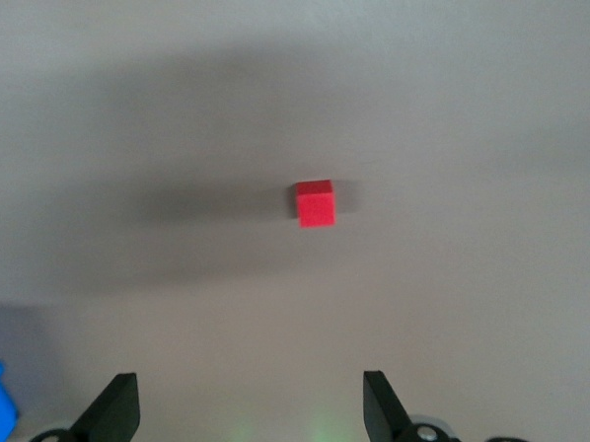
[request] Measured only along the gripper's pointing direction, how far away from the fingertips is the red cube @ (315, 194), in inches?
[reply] Something like 8.5 in.
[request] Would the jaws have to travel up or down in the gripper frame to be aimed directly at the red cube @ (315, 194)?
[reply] It's up in the gripper's frame.
